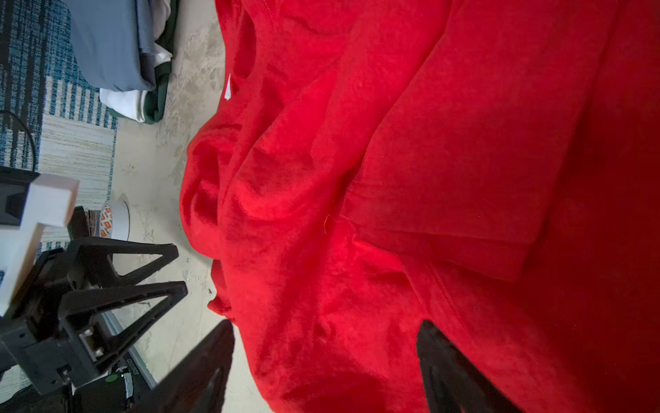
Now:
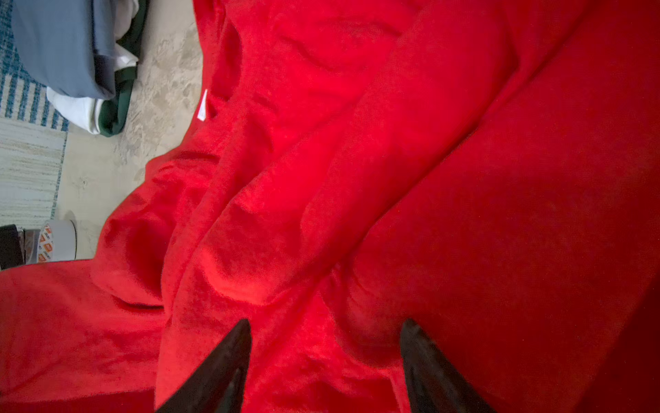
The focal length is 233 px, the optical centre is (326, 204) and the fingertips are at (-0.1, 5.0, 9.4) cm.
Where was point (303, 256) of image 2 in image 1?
[315, 174]
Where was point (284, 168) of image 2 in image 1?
[293, 114]
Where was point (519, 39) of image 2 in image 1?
out of view
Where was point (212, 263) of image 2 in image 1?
[244, 191]
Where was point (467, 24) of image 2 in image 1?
out of view
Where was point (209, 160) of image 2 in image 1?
[234, 128]
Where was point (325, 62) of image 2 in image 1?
[322, 29]
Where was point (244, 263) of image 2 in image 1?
[267, 188]
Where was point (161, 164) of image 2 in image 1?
[198, 135]
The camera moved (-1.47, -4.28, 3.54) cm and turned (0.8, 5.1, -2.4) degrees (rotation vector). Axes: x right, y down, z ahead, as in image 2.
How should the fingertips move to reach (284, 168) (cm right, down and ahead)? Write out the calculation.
Match in image 1: (293, 114)
Lens distortion: small, but non-square pixels can throw off triangulation
Depth by eye ≈ 14.0 cm
Right of the camera ≈ -2.6 cm
Down from the camera ≈ -2.0 cm
From the fingertips = (right, down, depth) - fingertips = (-2.6, -2.0, 14.0) - (-0.1, 5.0, 9.4) = (-2.5, -7.0, 4.6) cm
Would closing now pinch that exact spot? no
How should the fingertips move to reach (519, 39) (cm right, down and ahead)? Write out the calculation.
Match in image 1: out of view, so can't triangulate
Depth by eye ≈ 9.8 cm
Right of the camera ≈ 8.2 cm
Down from the camera ≈ -6.5 cm
From the fingertips = (right, down, depth) - fingertips = (8.2, -6.5, 9.8) - (-0.1, 5.0, 9.4) = (8.3, -11.5, 0.4) cm
Would closing now pinch that exact spot? no
